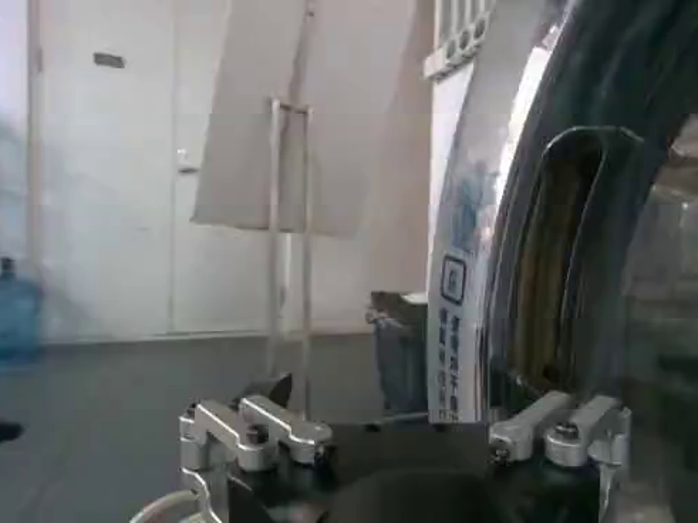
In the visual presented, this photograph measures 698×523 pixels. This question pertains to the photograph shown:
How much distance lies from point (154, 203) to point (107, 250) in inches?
18.19

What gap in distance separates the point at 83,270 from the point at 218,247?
3.014 feet

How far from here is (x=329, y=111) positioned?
5.032ft

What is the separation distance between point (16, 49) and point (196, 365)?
241.4cm

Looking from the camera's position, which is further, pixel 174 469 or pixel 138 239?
pixel 138 239

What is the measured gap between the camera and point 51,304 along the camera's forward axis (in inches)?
129.09

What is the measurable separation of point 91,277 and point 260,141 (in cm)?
252.0

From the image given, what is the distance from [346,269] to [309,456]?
3.538 metres

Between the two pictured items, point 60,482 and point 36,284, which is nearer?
point 60,482

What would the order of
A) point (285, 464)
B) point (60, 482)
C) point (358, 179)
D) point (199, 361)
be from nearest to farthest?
1. point (285, 464)
2. point (60, 482)
3. point (358, 179)
4. point (199, 361)

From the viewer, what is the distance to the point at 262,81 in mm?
1382

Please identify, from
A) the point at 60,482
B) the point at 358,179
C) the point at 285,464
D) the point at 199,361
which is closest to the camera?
the point at 285,464

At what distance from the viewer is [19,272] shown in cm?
322.2

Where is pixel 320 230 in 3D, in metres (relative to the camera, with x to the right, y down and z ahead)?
(-0.096, -0.105, 1.640)

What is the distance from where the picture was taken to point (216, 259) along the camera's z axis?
3691mm

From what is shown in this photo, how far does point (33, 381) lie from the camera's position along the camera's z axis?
230.3 cm

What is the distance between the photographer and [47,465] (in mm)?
1384

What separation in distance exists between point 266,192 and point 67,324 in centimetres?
255.4

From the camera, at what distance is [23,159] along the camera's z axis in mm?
3232

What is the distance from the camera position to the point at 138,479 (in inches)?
51.19

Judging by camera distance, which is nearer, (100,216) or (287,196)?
(287,196)

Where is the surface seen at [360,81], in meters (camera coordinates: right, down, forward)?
(0.039, -0.593, 1.566)

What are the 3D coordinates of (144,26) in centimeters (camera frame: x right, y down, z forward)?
(-147.3, -169.4, 349.3)
